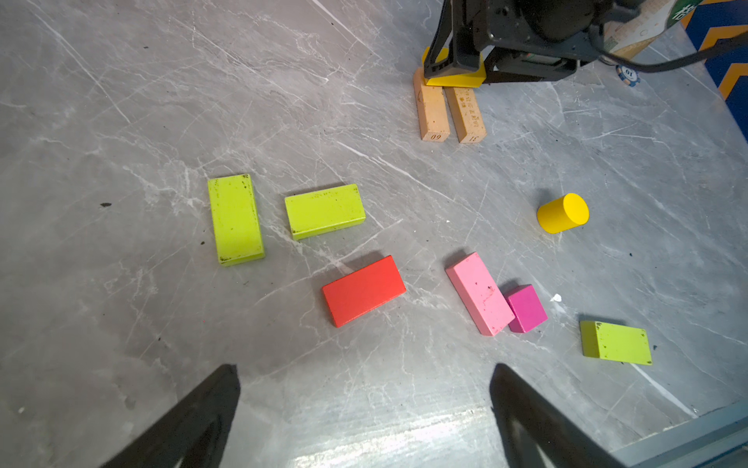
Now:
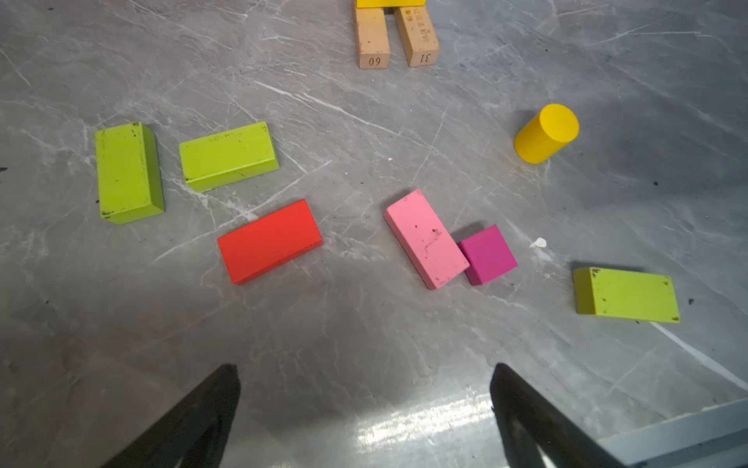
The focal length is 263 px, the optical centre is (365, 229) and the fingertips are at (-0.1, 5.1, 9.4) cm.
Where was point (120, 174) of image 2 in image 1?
[235, 223]
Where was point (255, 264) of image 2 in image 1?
[353, 311]
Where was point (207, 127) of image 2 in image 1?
[298, 180]
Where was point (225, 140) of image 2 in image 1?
[324, 198]
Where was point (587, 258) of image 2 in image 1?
[589, 312]
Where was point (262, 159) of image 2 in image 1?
[355, 218]
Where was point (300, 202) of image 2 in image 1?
[388, 258]
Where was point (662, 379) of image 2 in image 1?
[638, 407]
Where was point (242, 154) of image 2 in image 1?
[339, 212]
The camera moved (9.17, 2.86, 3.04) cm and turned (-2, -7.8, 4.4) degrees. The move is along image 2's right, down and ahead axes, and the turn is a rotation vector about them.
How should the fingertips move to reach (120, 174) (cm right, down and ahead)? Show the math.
Same point in image 1: (235, 223)
Lens distortion: small
With the camera's turn undone = (235, 223) rotated by (2, 7.8, -4.4) degrees = (276, 223)
Disparity in x = 276 - 120 = 156 px
Pixels from centre = 276 - 365 = -89 px
Depth = (focal length * move right - pixels from centre * move ahead) / disparity = (263 * 9.17 - (-89) * 3.04) / 156 = (2411.71 - (-270.56)) / 156 = 2682.27 / 156 = 17.2 cm
Right of the camera ~ -16.0 cm
Down from the camera ~ -3.4 cm
From the fingertips = (right, down, depth) - fingertips = (-16.0, -3.4, 17.2) - (-0.1, 5.1, 9.4) = (-15.9, -8.5, 7.8) cm
Between the fingers? no
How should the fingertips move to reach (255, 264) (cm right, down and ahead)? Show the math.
Same point in image 1: (353, 311)
Lens distortion: small
With the camera's turn undone = (353, 311) rotated by (2, 7.8, -4.4) degrees = (395, 301)
Disparity in x = 395 - 255 = 140 px
Pixels from centre = 395 - 365 = 30 px
Depth = (focal length * move right - pixels from centre * move ahead) / disparity = (263 * 9.17 - 30 * 3.04) / 140 = (2411.71 - 91.2) / 140 = 2320.51 / 140 = 16.6 cm
Right of the camera = (x - centre x) * depth / focal length = (255 - 365) * 16.6 / 263 = -6.9 cm
Down from the camera = (y - centre y) * depth / focal length = (264 - 229) * 16.6 / 263 = 2.2 cm
From the fingertips = (right, down, depth) - fingertips = (-6.9, 2.2, 16.6) - (-0.1, 5.1, 9.4) = (-6.8, -2.9, 7.2) cm
Between the fingers? no
